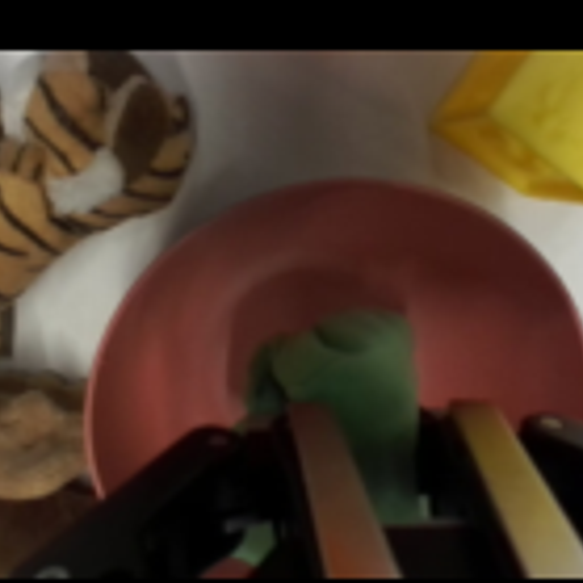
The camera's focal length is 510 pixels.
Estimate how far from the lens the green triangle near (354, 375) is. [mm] Looks like 129 mm.
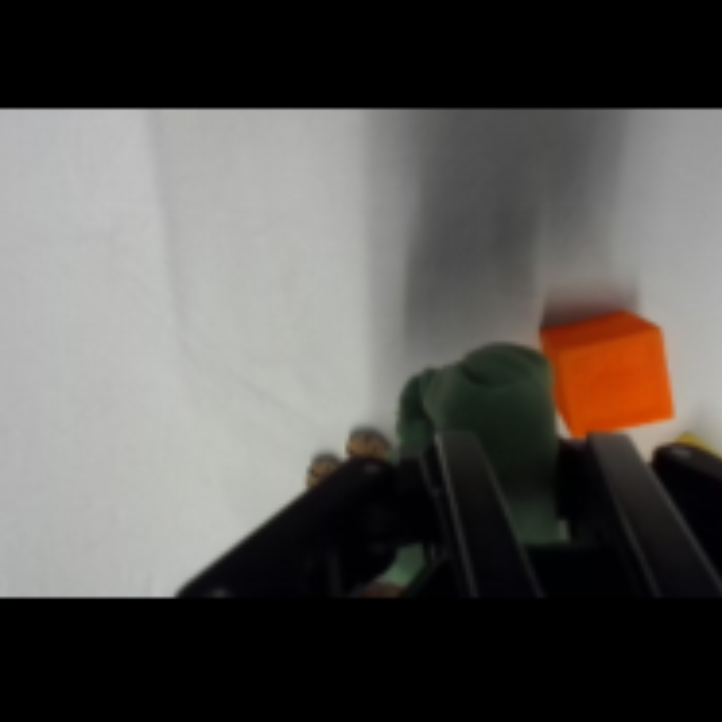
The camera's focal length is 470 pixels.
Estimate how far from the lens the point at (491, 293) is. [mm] Looks like 303 mm.
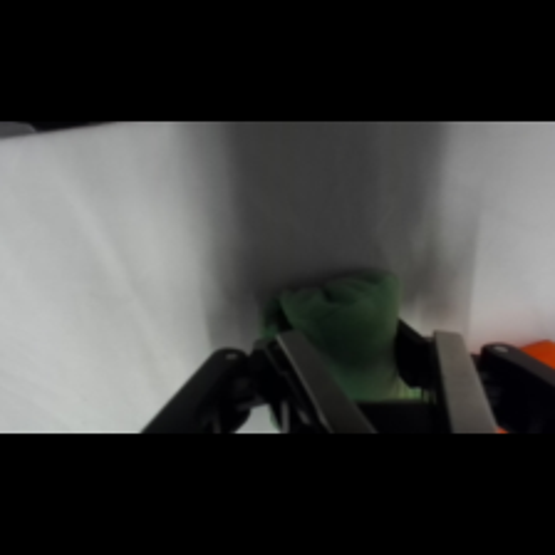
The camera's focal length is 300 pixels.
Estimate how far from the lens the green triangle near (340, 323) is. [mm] Looks like 126 mm.
